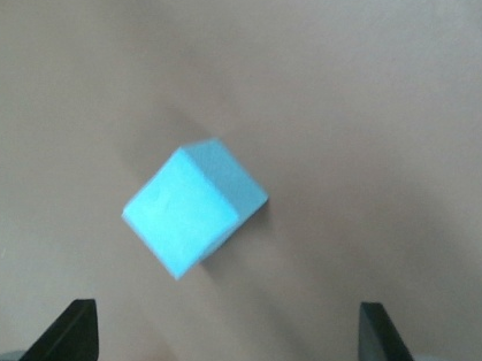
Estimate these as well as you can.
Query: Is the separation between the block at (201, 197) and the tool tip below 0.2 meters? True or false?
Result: true
